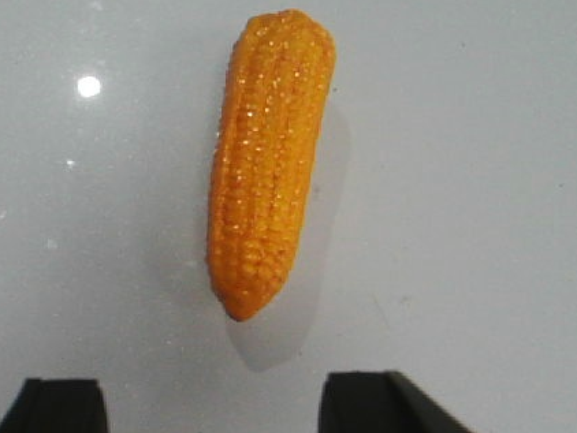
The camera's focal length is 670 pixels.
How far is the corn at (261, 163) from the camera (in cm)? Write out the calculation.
Actual size ≈ 13.4 cm
Endpoints: (231, 316), (292, 10)
Size in the image = √((292 − 231)² + (316 − 10)²) = 312 px
Depth = focal length × actual size ÷ size in the image = 670 × 13.4 ÷ 312 = 28.8 cm
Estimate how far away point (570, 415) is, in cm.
27.6
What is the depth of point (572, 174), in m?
0.31
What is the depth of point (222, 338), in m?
0.29
